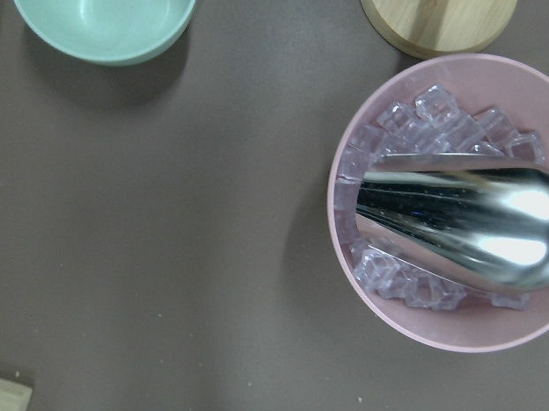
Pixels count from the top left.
Prompt: Depth estimate for pixel (89, 269), please. Report lengths in m. Round it. Return JSON.
Response: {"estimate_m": 0.34}

Prompt: Depth estimate for pixel (285, 327), please. Report lengths in m. Round it. Return JSON.
Response: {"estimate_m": 0.35}

Prompt: Depth estimate for pixel (454, 24), please. Report lengths in m. Round it. Return JSON.
Response: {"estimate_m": 0.34}

Prompt: Depth estimate for pixel (235, 100), please. Report lengths in m. Round it. Return JSON.
Response: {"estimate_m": 0.35}

Prompt: Depth estimate for pixel (76, 277), please. Report lengths in m. Round it. Return JSON.
Response: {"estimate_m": 0.34}

